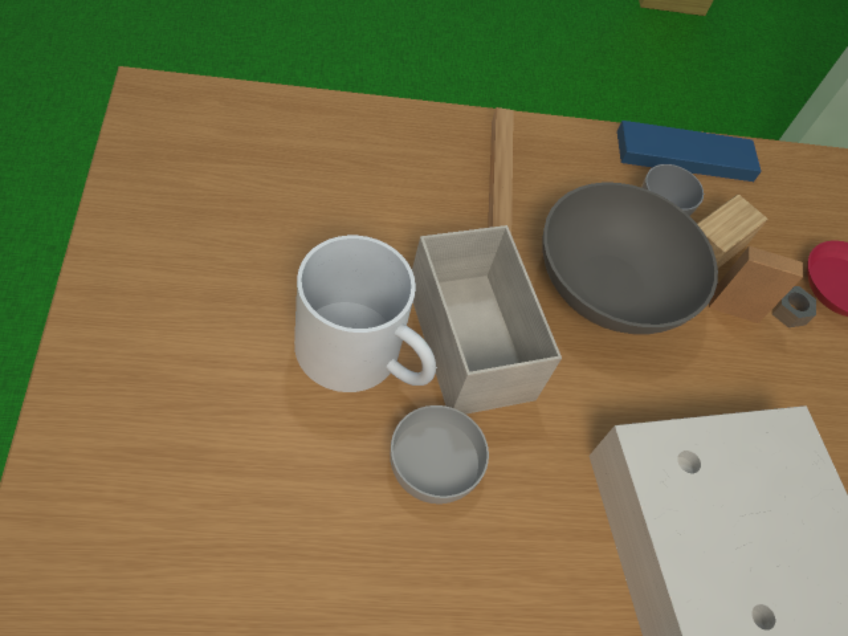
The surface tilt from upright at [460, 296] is 90°.
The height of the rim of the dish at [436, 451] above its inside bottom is 0.7 inches.
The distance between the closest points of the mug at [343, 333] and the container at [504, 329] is 0.6 inches.
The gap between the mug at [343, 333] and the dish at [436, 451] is 0.6 inches.
